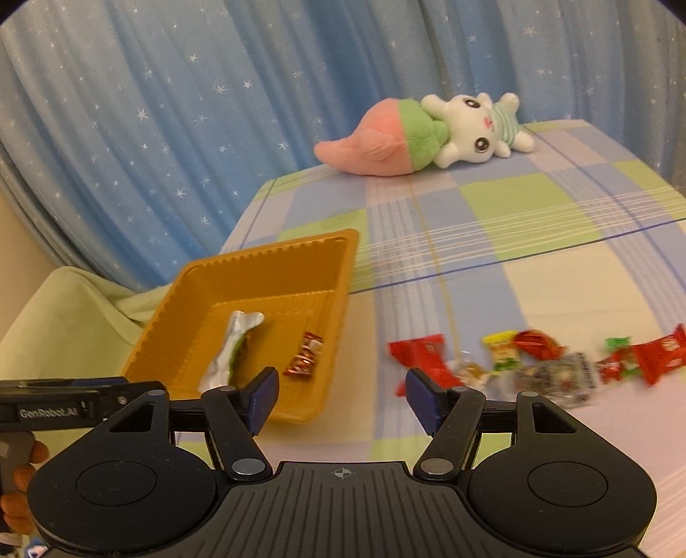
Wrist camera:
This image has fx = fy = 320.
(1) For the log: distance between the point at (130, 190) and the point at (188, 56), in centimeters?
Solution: 51 centimeters
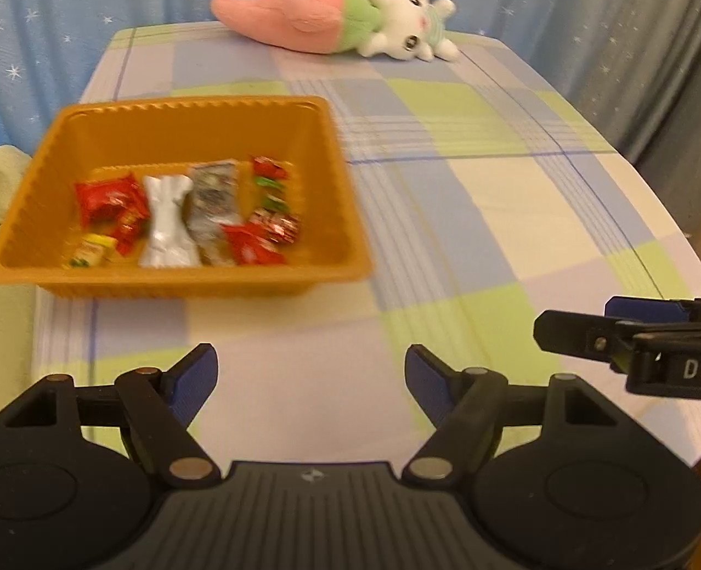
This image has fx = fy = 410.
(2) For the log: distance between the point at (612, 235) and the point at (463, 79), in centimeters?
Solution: 34 centimeters
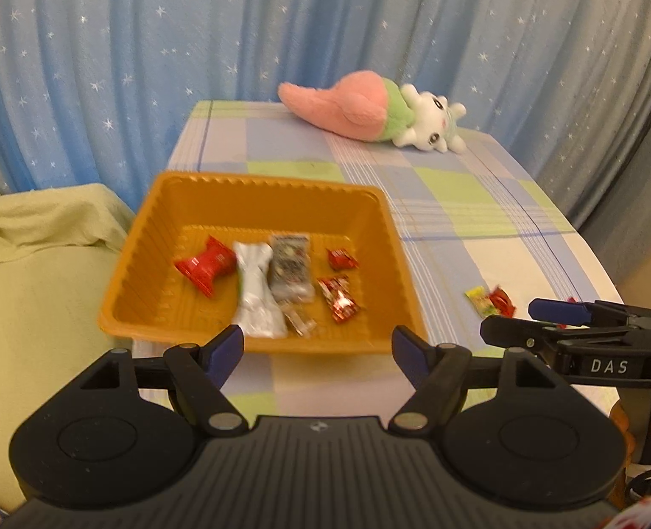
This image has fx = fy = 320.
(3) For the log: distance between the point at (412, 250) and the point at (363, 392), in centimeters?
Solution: 21 centimeters
